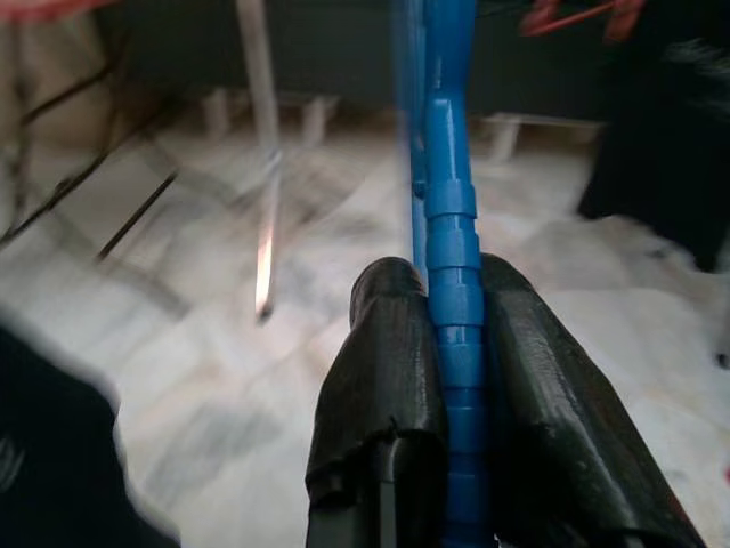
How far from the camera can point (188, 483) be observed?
2.690 ft

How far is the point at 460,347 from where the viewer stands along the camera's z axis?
0.230ft

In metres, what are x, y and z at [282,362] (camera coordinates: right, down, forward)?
(-0.182, 0.200, 1.001)

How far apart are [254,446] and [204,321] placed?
0.35 meters

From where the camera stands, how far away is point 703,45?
87.4 centimetres

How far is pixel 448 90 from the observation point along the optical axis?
0.09 meters

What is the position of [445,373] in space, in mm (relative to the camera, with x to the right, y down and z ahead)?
(12, 16, 69)

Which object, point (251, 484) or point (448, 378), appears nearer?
point (448, 378)

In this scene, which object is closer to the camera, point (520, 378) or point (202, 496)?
point (520, 378)

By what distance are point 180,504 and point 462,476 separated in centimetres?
89.2

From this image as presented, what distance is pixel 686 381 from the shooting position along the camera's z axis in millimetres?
984

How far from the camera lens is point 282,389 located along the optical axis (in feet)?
3.12

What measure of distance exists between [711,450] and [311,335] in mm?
822

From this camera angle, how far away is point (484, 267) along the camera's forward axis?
8.2cm

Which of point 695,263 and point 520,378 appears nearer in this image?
point 520,378

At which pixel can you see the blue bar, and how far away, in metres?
(453, 230), 0.080 metres

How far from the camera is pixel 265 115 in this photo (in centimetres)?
99.1

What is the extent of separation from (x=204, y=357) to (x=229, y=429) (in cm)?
18.5
